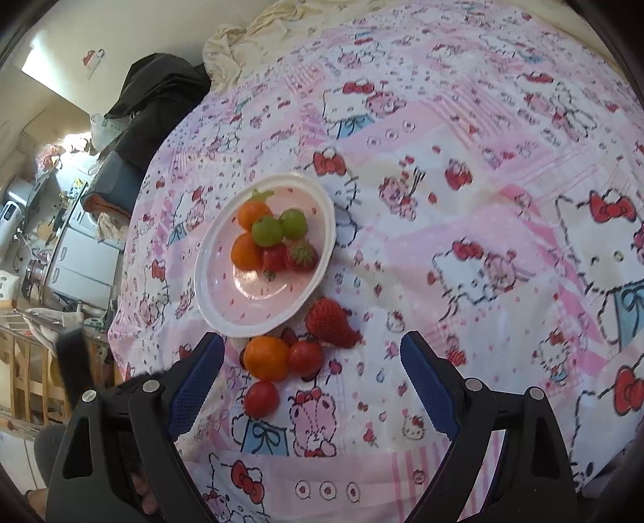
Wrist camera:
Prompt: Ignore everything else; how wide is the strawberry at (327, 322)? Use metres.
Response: 0.029 metres

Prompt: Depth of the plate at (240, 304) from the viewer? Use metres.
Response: 0.276 metres

